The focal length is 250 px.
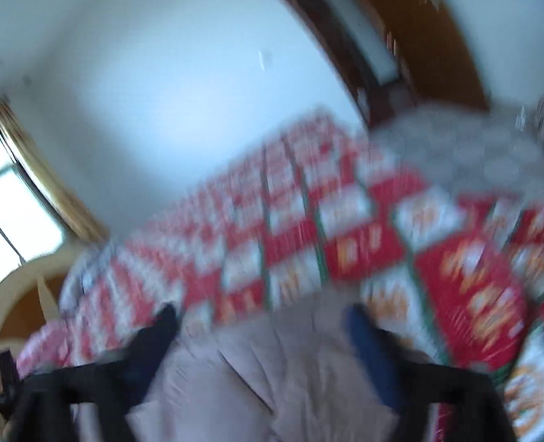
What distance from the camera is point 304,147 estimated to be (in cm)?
73.0

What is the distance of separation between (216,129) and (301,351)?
205.3 centimetres

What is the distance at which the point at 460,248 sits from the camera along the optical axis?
0.647 ft

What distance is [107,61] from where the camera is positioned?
159.3cm

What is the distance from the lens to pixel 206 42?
1.639 meters

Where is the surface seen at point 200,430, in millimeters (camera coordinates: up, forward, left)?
(-201, 174, 67)

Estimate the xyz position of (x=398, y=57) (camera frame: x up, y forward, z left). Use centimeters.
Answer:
(240.1, 277.3, -185.5)

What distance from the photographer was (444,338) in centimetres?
14.9

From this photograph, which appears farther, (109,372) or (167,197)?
(167,197)

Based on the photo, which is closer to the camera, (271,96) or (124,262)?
(124,262)

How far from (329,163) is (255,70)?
1677 millimetres

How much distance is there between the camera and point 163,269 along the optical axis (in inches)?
25.45

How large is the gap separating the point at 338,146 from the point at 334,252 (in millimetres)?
353

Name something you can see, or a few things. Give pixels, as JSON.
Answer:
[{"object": "curved cream headboard", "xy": [21, 287]}]

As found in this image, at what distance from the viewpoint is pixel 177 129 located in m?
1.974

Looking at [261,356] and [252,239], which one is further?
[252,239]

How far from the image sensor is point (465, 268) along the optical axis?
0.179 m

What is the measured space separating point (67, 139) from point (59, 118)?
27.0 cm
